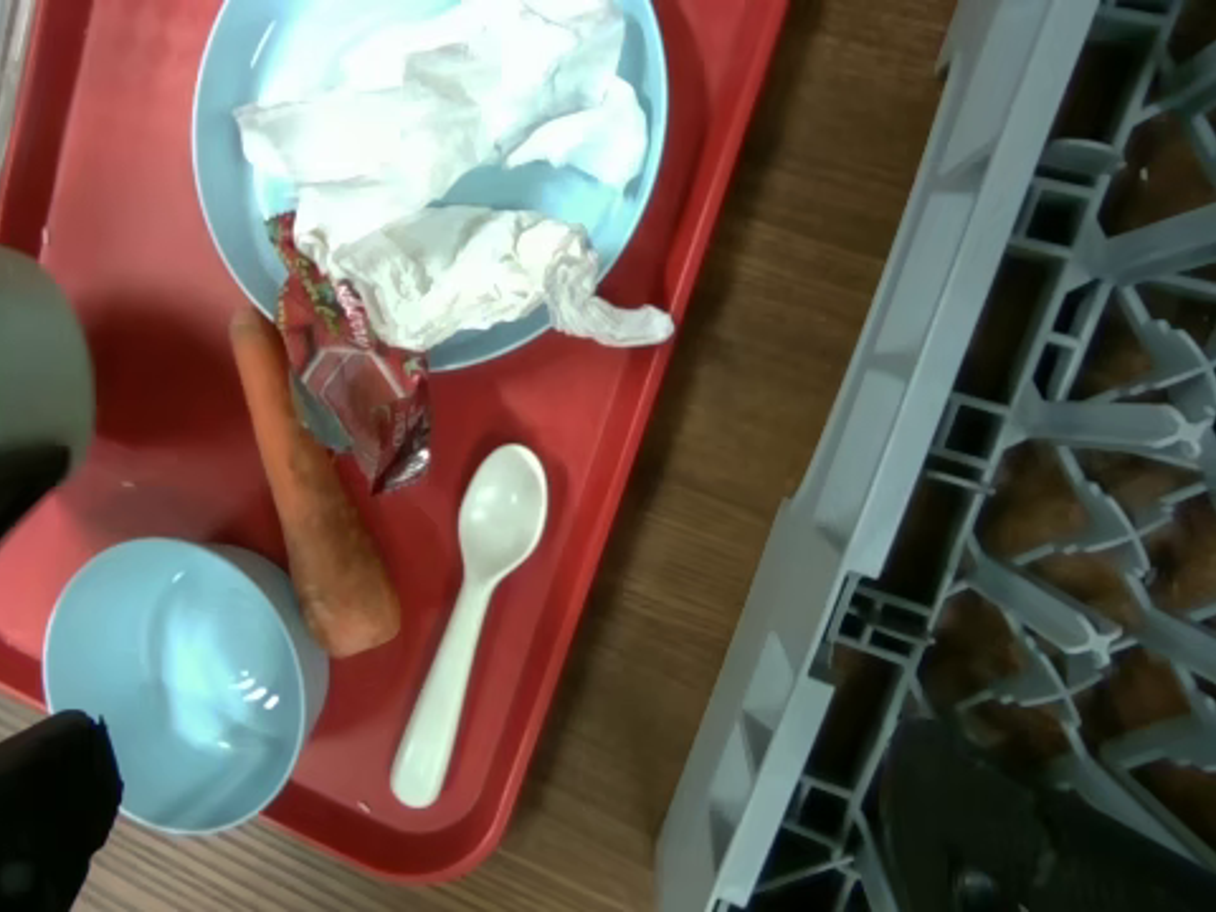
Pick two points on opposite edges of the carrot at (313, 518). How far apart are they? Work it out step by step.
True size ≈ 14.2 cm
Edges: (231, 324), (369, 650)
Apparent size = √((369 - 231)² + (650 - 324)²) = 354 px
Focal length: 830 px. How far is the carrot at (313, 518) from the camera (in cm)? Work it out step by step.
Distance = focal length · true size / apparent size = 830 · 14.2 / 354 = 33.3 cm
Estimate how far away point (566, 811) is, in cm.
33.1
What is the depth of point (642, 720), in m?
0.320
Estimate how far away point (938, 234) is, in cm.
22.2
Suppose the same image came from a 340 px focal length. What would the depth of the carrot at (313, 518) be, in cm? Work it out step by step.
Distance = focal length · true size / apparent size = 340 · 14.2 / 354 = 13.6 cm
